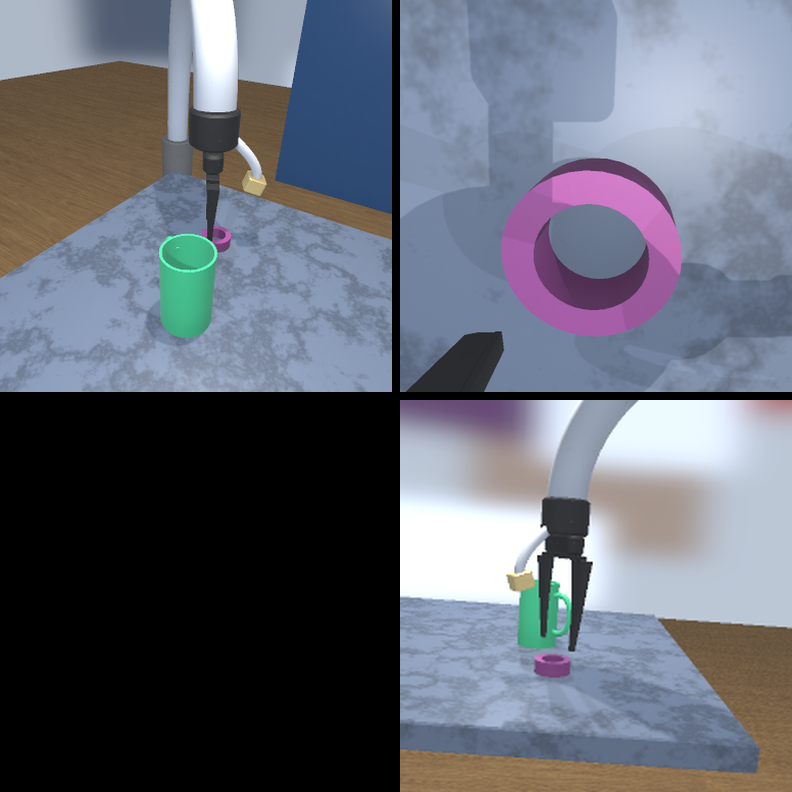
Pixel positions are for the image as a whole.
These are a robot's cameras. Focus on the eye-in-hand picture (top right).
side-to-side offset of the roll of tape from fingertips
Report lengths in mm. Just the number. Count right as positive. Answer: -28
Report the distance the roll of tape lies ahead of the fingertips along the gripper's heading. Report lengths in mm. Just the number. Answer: 24
